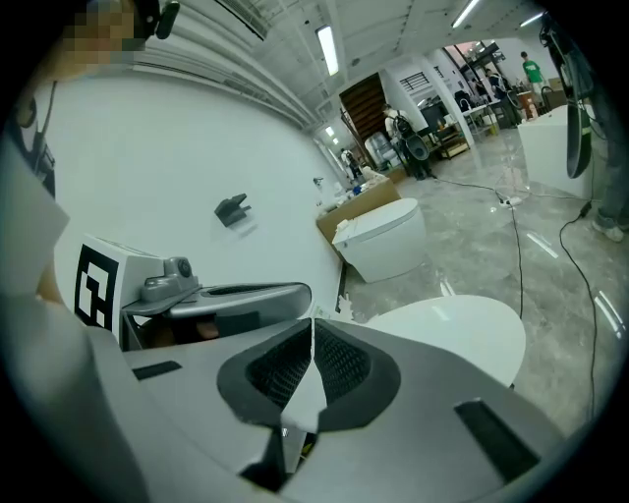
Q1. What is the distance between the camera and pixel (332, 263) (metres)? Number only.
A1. 1.406

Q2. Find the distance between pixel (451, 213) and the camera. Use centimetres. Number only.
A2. 118.1

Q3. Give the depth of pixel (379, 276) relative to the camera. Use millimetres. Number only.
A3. 1138

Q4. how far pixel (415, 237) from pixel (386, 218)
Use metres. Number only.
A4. 0.244

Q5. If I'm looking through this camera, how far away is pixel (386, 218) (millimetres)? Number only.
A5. 949

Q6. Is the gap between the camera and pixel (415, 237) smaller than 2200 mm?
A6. Yes.

